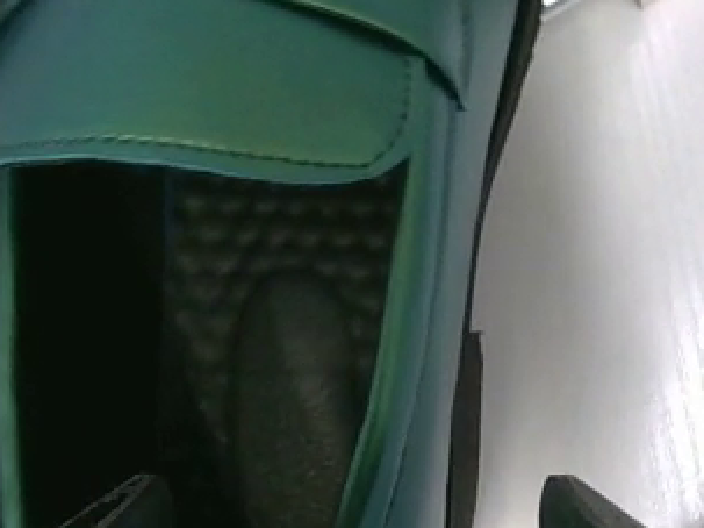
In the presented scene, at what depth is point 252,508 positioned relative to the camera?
0.208m

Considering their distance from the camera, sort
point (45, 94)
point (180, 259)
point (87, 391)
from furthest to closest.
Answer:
point (180, 259) > point (87, 391) > point (45, 94)

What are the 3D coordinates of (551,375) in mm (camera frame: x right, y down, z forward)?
(52, 29, 233)

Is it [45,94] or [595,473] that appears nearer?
[45,94]

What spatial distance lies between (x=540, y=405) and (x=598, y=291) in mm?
33

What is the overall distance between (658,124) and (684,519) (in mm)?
100

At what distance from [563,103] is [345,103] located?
0.102 metres

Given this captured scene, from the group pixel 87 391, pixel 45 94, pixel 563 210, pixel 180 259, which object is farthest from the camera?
pixel 563 210

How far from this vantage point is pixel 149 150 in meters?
0.140

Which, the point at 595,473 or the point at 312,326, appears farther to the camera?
the point at 595,473

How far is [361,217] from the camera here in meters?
0.207

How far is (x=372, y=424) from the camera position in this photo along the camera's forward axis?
0.155 metres

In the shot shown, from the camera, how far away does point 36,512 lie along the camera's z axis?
166mm

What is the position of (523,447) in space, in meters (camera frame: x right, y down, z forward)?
(0.045, 0.048, 0.234)

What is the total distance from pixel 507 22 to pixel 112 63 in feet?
0.288

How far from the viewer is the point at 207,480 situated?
0.698 ft

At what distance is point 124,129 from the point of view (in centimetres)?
14.2

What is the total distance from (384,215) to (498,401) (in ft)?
0.212

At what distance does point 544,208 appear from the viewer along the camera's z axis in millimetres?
237

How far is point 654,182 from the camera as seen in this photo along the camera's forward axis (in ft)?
0.754

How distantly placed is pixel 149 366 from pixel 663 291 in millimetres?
128

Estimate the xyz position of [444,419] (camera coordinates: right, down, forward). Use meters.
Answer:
(0.018, 0.031, 0.177)

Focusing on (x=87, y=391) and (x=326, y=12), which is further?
(x=87, y=391)
